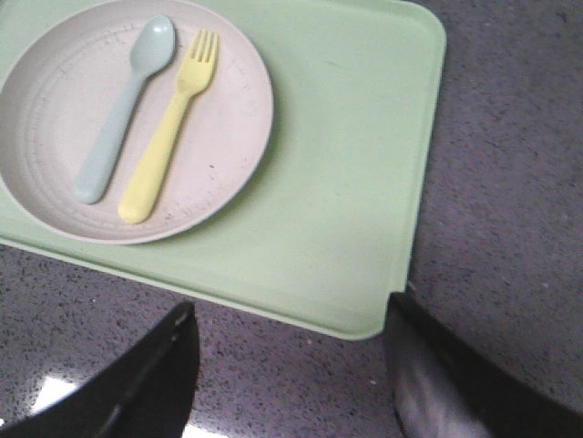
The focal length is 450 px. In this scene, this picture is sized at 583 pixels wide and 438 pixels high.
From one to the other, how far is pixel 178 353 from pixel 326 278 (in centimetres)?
21.3

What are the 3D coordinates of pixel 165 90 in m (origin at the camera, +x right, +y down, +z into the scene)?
(-0.097, -0.092, 0.352)

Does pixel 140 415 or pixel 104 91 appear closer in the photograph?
pixel 140 415

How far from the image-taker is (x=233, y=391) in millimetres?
279

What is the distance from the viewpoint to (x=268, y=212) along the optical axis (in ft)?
1.040

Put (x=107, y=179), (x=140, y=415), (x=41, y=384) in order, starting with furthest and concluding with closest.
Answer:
(x=107, y=179)
(x=41, y=384)
(x=140, y=415)

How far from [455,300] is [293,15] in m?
0.258

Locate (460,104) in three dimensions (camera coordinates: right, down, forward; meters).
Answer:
(0.132, -0.080, 0.346)

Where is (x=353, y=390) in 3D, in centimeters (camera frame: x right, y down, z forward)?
(4.0, 11.1, 27.7)

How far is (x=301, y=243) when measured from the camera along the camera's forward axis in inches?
12.14

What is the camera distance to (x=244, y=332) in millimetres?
291

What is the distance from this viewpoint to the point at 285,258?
0.305 m

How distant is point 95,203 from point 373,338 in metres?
0.210

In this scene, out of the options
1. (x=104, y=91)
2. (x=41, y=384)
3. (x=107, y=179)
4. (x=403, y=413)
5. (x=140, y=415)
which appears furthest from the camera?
(x=104, y=91)

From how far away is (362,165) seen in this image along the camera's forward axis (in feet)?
1.076

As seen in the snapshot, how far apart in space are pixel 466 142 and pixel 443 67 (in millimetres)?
68

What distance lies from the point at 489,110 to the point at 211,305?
25.0 centimetres

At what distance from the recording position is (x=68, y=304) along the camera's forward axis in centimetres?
30.0

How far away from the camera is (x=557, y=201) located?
0.317 m

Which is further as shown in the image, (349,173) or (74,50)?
(74,50)

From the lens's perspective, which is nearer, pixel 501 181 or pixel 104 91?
pixel 501 181

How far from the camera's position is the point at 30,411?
278 mm

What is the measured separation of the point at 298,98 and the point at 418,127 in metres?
0.094
